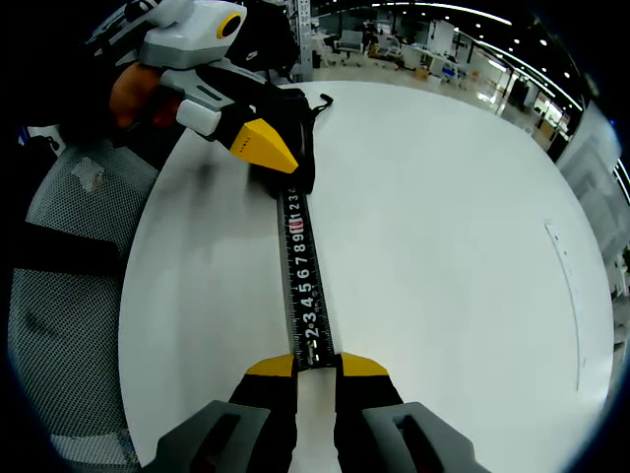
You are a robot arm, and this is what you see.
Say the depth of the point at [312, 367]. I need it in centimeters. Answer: approx. 10.3 centimeters
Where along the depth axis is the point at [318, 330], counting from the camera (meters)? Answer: approx. 0.114 meters
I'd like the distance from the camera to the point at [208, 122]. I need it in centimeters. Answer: approx. 11.0 centimeters
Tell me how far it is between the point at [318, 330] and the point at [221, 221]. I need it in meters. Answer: approx. 0.128 meters
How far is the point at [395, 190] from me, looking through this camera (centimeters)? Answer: approx. 18.6 centimeters
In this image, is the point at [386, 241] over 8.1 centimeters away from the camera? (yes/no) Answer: yes
